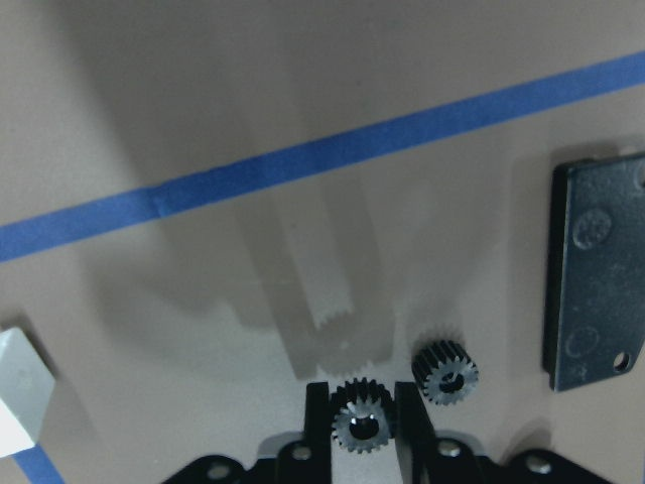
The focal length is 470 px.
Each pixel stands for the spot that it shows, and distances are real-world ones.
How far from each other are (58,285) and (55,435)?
56 mm

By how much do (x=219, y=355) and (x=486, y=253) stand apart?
9.7cm

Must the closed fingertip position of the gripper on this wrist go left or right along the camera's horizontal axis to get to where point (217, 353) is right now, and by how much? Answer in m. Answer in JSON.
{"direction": "left", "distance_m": 0.049}

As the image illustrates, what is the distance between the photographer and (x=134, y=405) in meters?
0.158

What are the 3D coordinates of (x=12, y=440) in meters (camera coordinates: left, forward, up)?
(0.084, 0.125, -0.053)

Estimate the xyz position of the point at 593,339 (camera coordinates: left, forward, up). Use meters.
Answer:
(-0.099, 0.173, -0.035)

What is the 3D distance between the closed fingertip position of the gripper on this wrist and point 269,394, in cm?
3.3

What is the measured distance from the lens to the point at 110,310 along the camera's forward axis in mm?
143

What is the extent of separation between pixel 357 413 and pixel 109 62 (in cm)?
12.5

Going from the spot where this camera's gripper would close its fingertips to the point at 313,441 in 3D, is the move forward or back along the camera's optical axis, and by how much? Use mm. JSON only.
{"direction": "back", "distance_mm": 41}

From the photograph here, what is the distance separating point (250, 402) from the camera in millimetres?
166

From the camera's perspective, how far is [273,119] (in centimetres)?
13.2

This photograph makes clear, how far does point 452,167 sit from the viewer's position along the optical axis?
5.81 inches

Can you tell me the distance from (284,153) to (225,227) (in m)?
0.028

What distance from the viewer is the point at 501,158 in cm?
15.0

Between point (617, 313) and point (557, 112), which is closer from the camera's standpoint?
point (557, 112)

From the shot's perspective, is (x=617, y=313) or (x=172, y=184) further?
(x=617, y=313)

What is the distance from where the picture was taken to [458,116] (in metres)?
0.142

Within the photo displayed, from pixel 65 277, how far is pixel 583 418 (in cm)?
21.1

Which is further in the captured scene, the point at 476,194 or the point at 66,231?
the point at 476,194

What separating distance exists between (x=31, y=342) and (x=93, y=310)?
2.1cm

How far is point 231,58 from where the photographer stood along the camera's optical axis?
124 millimetres

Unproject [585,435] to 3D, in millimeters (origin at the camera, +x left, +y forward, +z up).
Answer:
(-116, 207, -85)

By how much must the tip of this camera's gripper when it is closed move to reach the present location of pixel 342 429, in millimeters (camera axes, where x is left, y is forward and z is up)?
(7, -8, -3)

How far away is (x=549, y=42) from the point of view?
0.456 feet
